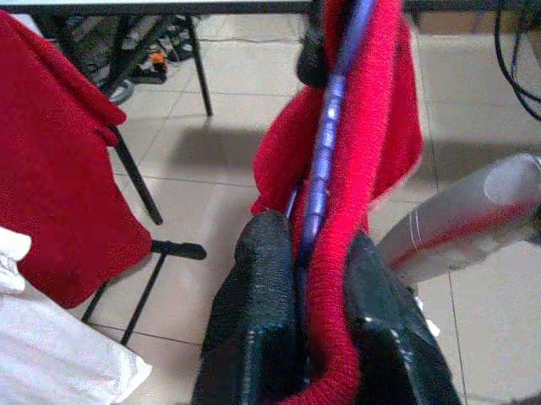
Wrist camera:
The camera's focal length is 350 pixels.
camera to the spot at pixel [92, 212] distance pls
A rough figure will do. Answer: About 73 centimeters.
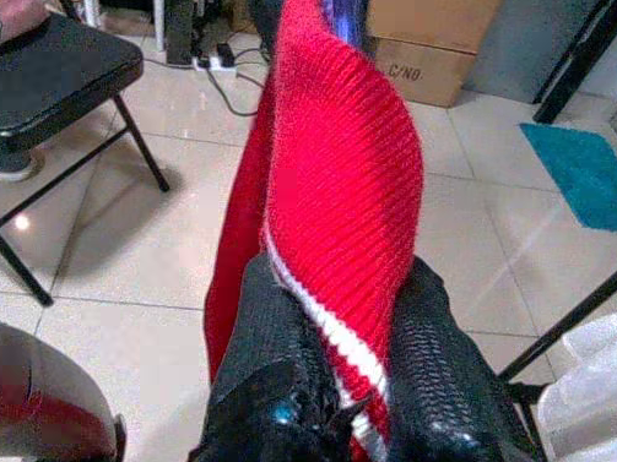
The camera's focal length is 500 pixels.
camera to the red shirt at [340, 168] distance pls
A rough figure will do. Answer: About 6 centimeters.
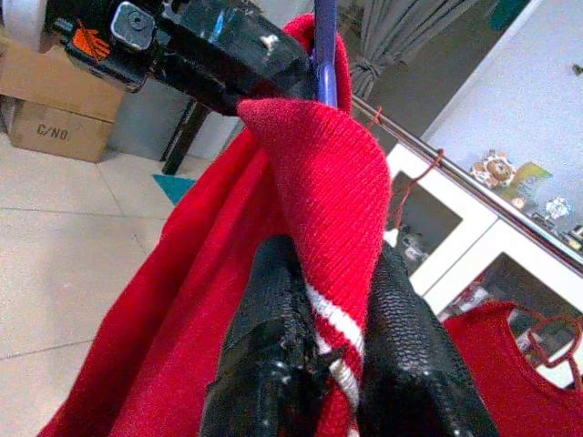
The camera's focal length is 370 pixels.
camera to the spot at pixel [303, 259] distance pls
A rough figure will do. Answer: About 6 centimeters.
